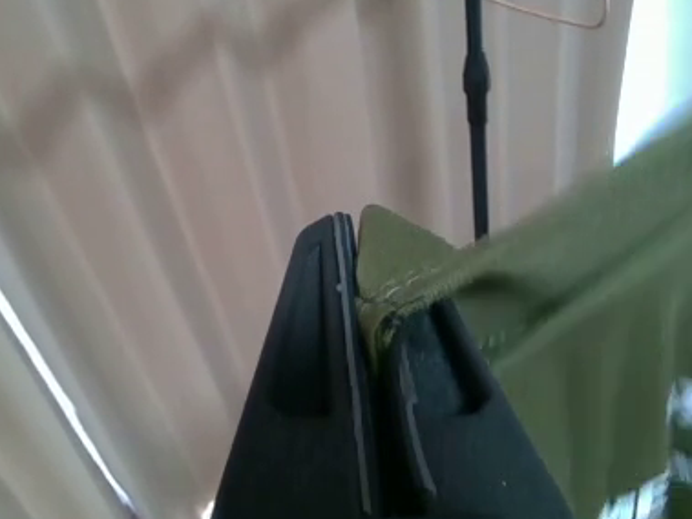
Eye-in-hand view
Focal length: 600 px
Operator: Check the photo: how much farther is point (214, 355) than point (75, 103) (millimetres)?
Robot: 283
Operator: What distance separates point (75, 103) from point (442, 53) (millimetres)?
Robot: 625
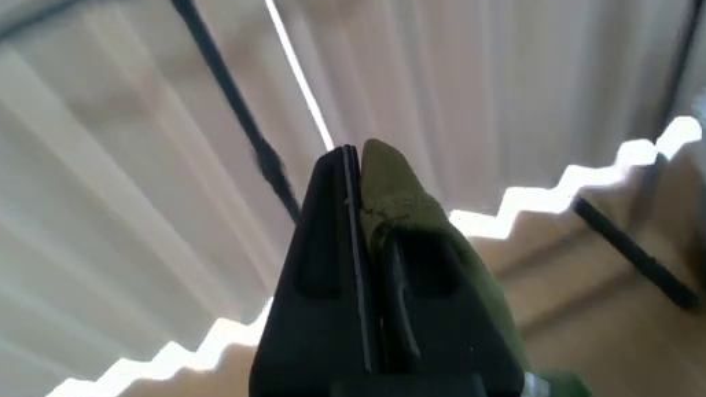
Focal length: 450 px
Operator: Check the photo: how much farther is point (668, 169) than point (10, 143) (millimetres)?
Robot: 575
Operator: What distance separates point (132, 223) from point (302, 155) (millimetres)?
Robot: 429
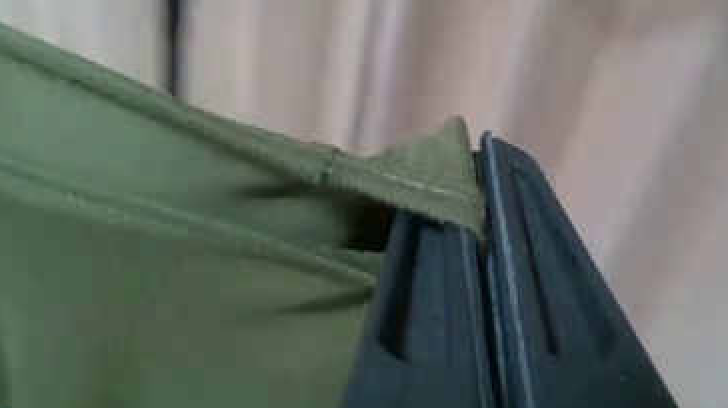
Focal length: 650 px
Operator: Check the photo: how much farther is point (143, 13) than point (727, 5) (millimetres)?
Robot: 444
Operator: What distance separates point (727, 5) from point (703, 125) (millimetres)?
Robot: 136
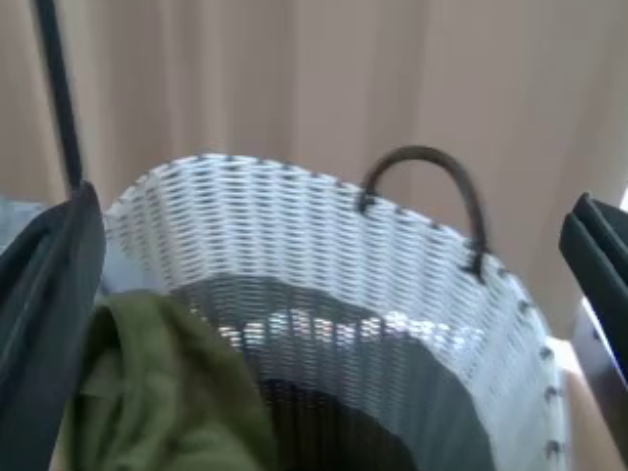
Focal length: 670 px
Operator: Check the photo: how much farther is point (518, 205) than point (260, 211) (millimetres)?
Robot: 329
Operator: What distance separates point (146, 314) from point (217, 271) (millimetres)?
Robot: 390
